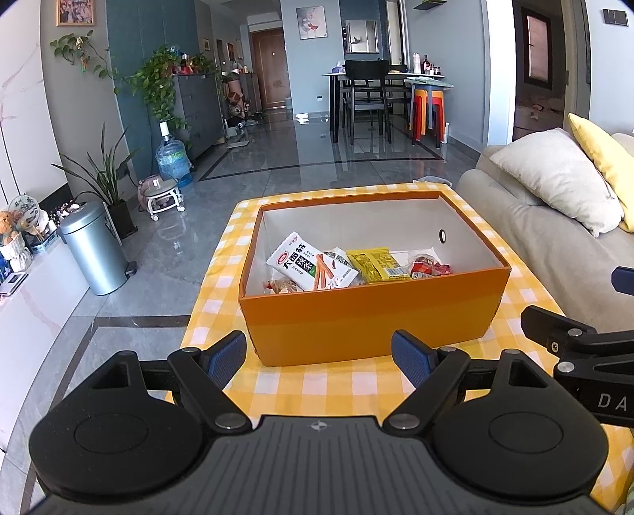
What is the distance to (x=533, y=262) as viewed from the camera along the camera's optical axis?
1.840 feet

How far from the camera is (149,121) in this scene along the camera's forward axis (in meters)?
2.06

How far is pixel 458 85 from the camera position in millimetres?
2159

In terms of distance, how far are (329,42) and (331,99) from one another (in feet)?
5.71

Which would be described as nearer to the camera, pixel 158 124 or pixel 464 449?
pixel 464 449

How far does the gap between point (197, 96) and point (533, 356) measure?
3216mm

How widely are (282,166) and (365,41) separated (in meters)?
3.46

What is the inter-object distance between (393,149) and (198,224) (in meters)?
1.84

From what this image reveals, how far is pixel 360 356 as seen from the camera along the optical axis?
1.085 feet

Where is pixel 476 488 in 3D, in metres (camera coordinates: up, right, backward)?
(-0.041, 0.029, -0.037)

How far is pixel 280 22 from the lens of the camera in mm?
4021

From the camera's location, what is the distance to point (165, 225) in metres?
1.63

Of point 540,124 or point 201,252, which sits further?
point 540,124

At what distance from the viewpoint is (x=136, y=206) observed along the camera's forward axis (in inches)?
76.58

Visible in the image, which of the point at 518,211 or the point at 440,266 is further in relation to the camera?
the point at 518,211

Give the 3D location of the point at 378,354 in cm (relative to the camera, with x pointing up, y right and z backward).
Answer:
(-10.5, 6.9, -33.1)

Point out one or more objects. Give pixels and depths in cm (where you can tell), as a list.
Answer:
- metal pedal bin [92,247]: 100.2 cm
- yellow packet [377,263]: 38.5 cm
- white packet [299,261]: 40.1 cm
- small brownish packet [283,285]
- bench [317,386]: 31.0 cm

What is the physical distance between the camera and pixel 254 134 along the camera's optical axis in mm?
3691
